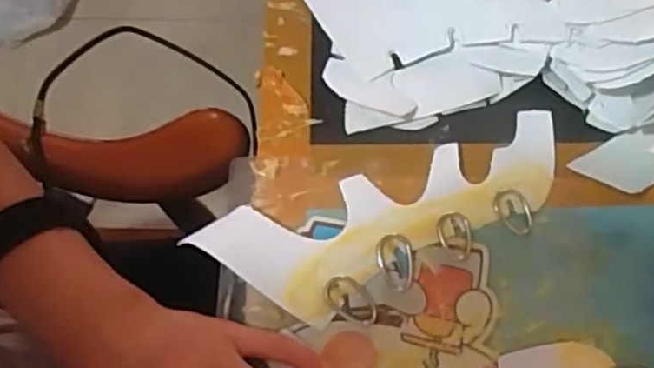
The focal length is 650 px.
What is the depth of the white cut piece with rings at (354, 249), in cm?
38.2
